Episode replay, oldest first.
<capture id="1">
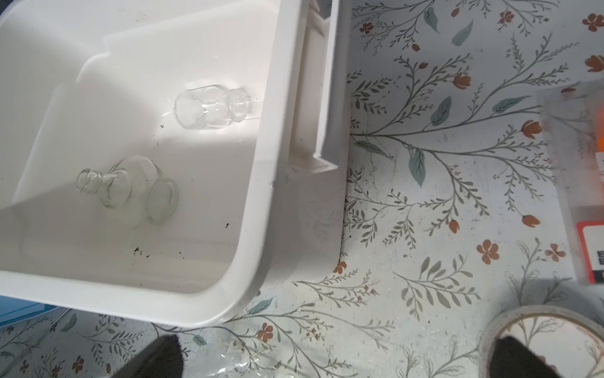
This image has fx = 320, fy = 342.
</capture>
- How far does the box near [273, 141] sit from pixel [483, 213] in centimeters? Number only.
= 19.7
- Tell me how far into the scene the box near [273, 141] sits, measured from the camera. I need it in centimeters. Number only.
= 14.8
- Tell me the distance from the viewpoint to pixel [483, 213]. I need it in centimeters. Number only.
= 25.2
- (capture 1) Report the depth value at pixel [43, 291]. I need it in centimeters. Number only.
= 18.8
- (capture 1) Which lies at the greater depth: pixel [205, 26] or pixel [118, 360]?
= pixel [118, 360]
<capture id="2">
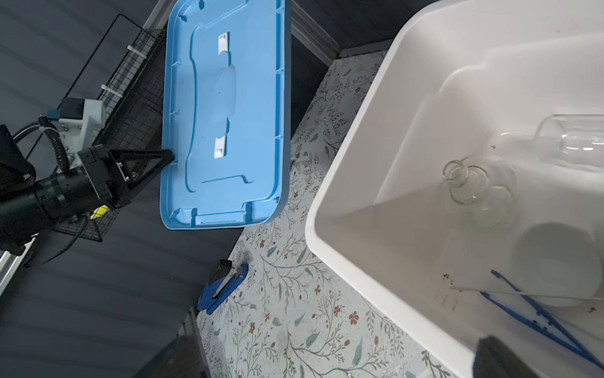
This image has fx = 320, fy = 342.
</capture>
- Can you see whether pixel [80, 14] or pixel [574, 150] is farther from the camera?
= pixel [80, 14]
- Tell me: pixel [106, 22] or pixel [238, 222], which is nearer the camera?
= pixel [238, 222]
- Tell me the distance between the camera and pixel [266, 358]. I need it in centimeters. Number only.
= 54.4
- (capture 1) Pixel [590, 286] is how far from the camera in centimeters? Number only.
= 20.9
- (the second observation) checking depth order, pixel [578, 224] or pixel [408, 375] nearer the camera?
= pixel [578, 224]
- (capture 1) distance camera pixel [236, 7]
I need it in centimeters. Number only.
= 28.0
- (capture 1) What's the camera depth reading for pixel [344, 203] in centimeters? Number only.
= 29.9
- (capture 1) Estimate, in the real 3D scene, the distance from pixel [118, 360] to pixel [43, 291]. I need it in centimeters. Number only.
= 23.6
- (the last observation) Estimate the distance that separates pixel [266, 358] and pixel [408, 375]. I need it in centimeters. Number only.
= 27.3
